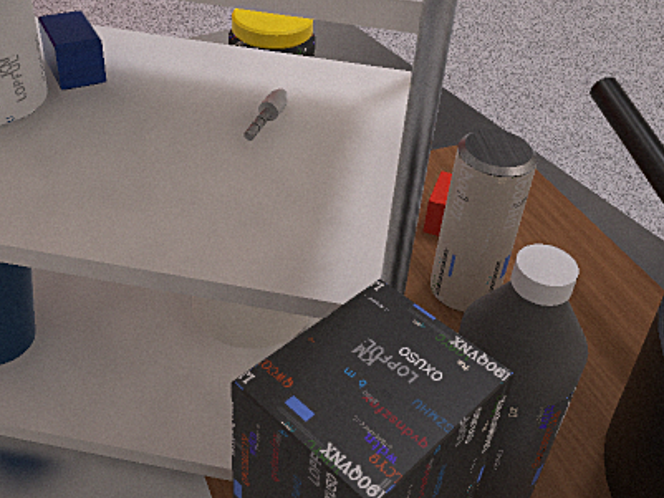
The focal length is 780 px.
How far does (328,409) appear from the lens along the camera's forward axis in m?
0.263

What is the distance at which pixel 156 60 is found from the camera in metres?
0.518

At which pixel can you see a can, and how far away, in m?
[481,215], 0.524 m

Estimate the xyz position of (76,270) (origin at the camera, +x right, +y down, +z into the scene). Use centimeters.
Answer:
(-12.2, 1.0, 37.7)

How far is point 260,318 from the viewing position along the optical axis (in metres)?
0.515

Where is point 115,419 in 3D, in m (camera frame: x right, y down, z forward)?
(-0.132, 0.103, 0.484)

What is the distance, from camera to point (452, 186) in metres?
0.533

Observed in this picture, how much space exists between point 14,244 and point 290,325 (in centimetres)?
20.8

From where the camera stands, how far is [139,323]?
543mm

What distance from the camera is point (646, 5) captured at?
2598 millimetres

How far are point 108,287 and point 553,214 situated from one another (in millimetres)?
380

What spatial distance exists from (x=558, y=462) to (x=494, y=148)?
20.3 centimetres

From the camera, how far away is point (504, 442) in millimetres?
422

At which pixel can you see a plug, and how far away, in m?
(267, 111), 0.463 m

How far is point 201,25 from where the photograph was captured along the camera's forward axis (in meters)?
2.254

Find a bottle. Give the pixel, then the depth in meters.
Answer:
(542,366), 0.389 meters
